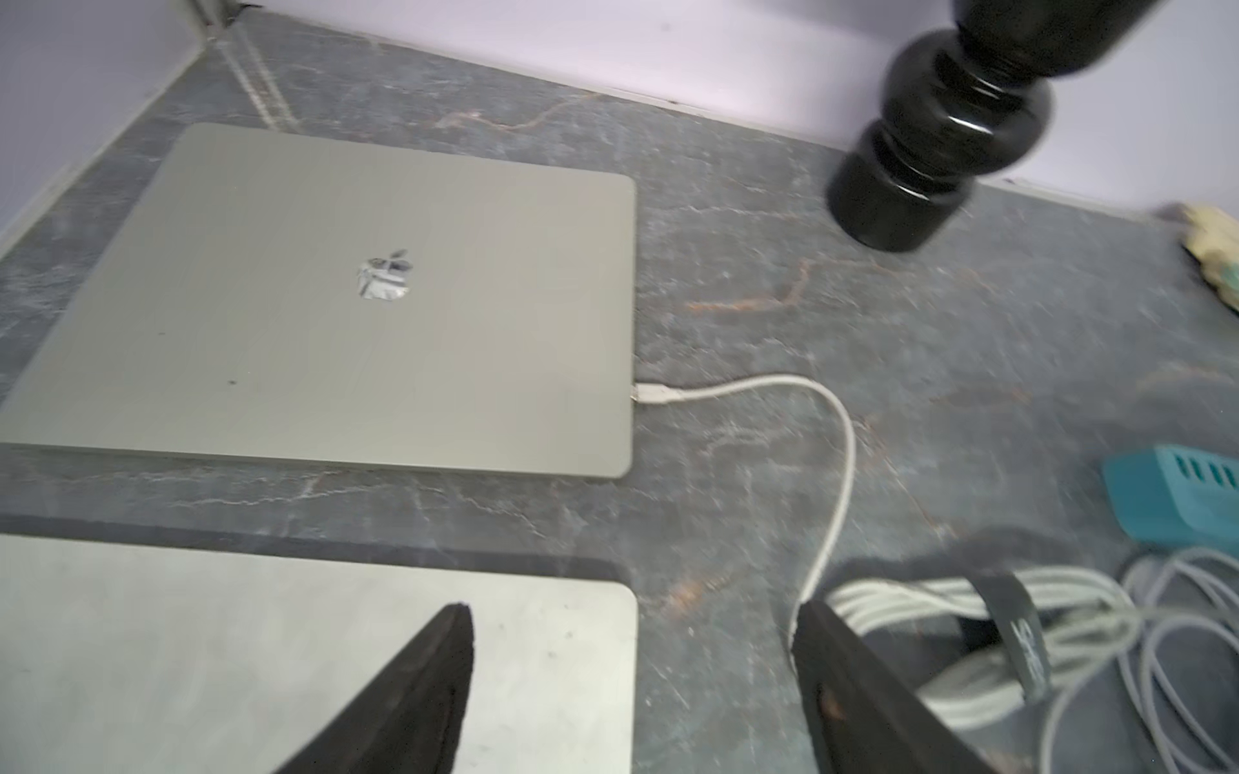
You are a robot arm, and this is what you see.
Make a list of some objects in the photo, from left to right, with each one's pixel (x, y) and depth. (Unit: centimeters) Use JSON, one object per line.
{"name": "beige object", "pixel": [115, 658], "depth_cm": 17.5}
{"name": "silver laptop", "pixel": [267, 294], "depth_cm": 25.0}
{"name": "white cable", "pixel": [648, 393], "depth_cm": 25.8}
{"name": "black glossy candlestick", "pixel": [968, 101], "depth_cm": 25.6}
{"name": "white cable", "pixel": [1101, 620], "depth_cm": 21.4}

